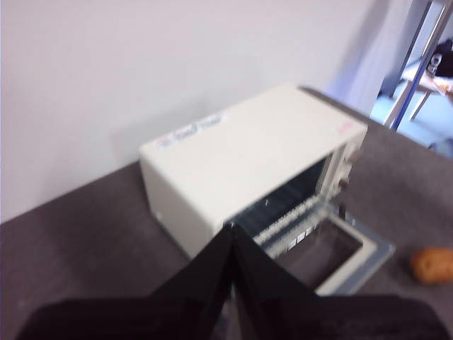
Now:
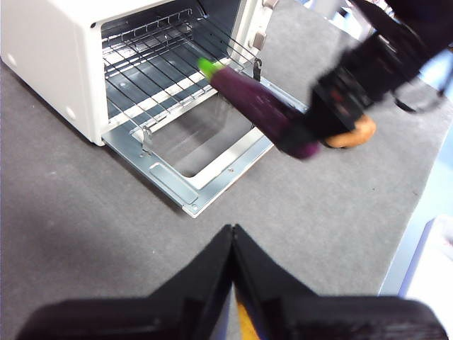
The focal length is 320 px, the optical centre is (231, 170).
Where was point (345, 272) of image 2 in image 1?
out of view
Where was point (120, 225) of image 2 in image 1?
out of view
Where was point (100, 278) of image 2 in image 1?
out of view
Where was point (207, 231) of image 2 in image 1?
out of view
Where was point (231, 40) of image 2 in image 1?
[317, 186]
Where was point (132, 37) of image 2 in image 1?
hidden
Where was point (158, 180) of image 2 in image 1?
hidden
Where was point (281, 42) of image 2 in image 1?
[366, 168]
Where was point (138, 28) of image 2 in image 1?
hidden
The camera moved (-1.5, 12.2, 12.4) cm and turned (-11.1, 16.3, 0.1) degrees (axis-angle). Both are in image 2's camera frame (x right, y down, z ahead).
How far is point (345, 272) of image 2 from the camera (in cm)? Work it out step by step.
Match in image 1: out of view, so can't triangulate
Depth ≈ 42.7 cm
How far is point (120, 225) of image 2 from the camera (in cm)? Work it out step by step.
Match in image 1: out of view, so can't triangulate
Depth ≈ 39.0 cm
